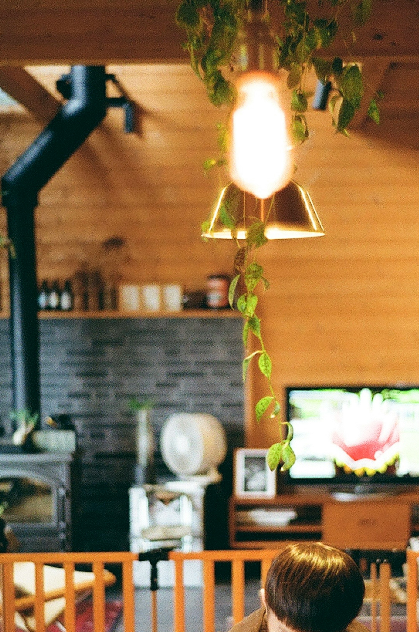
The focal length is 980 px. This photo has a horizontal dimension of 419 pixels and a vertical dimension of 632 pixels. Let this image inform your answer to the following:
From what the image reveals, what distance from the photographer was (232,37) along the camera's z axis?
1.75 meters

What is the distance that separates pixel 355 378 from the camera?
6868 millimetres

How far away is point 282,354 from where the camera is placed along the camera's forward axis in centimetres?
694

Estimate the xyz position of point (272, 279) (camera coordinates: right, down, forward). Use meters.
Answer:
(0.44, -0.25, 6.90)

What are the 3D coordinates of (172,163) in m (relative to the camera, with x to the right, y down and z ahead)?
(-0.25, -1.06, 6.95)

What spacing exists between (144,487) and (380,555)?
3107mm

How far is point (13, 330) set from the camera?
21.1 ft

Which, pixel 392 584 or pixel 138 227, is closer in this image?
pixel 392 584

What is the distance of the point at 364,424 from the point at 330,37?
500cm

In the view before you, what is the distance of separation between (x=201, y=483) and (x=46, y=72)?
2995mm

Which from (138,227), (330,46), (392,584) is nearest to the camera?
(330,46)

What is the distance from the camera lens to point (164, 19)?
4574 mm

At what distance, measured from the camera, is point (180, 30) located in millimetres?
4686

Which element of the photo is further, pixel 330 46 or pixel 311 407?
pixel 311 407

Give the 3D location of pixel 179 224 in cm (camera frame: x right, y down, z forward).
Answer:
(-21, -64, 698)

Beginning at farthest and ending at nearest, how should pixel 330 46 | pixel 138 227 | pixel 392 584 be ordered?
pixel 138 227, pixel 392 584, pixel 330 46

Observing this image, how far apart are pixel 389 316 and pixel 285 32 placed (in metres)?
4.83

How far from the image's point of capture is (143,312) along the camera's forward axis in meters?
6.76

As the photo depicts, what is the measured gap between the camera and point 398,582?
18.7ft

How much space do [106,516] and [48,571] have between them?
1.93 metres

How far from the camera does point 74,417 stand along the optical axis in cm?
690

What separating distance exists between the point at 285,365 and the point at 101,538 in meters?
1.78

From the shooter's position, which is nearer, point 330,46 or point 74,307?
point 330,46
